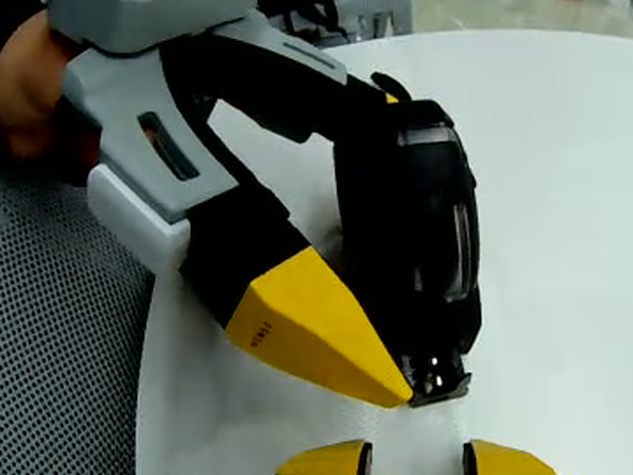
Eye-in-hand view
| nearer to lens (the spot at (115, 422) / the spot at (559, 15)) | the spot at (115, 422) |
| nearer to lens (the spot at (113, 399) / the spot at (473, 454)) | the spot at (473, 454) |
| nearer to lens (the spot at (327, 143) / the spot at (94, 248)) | the spot at (94, 248) |
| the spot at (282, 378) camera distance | 0.165 meters |
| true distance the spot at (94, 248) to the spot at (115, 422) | 0.109 meters |
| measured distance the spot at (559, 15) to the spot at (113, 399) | 3.346 meters |
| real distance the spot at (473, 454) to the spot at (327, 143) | 0.248 meters |
